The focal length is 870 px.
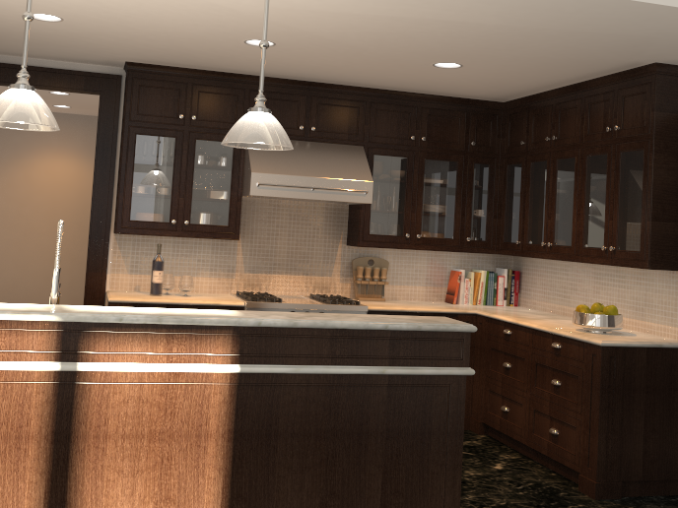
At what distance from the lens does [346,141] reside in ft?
22.1

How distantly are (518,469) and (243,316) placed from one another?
289cm

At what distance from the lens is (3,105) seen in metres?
3.38

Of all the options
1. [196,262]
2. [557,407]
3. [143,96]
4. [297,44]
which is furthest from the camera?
[196,262]

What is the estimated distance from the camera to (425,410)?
3768 mm

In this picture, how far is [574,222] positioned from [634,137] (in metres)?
0.85

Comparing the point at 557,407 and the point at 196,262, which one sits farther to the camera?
the point at 196,262

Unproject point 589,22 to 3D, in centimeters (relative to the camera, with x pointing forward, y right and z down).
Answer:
(432, 127, -117)

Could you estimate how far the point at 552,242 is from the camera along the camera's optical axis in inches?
249

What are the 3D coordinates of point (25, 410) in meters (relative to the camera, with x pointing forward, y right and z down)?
(3.31, -1.17, 0.58)

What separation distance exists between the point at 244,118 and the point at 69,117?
6.70 meters

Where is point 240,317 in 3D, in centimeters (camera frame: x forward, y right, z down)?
(353, -39, 25)

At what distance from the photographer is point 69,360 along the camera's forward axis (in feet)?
10.9

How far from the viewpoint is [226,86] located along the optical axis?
6448mm

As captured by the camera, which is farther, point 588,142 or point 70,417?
point 588,142

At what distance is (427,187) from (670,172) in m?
2.14

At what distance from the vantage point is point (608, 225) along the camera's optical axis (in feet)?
18.6

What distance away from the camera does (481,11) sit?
4.23 m

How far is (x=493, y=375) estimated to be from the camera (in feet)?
21.3

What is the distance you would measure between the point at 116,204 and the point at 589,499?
3748 mm

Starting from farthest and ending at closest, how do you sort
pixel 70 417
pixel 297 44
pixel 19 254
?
1. pixel 19 254
2. pixel 297 44
3. pixel 70 417

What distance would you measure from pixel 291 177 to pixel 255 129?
2.67 meters

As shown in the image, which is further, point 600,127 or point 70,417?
point 600,127
